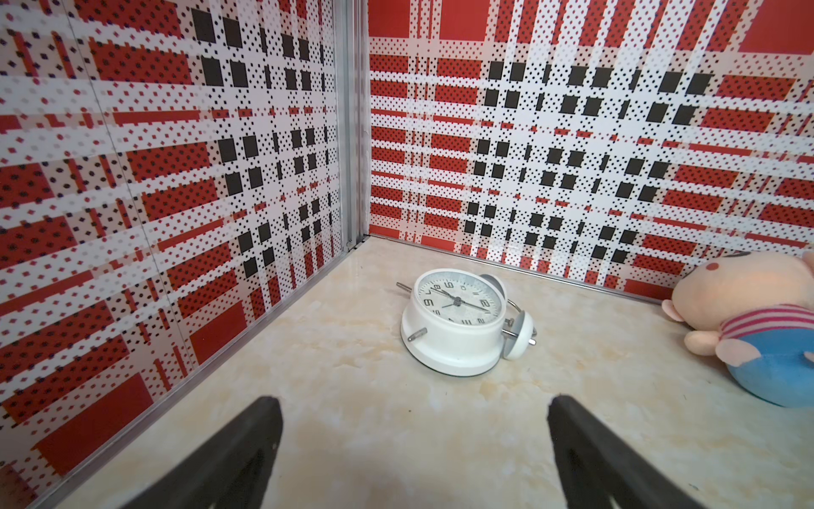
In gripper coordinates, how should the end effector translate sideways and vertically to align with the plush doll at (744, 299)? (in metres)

Right by 0.359 m; down by 0.093 m.

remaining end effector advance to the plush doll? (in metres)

0.189 m.

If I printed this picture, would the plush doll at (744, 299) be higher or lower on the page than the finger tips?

Higher.

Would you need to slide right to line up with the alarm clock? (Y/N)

Y.

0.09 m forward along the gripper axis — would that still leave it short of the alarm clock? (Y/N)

Y.

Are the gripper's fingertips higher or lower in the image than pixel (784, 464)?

Higher.

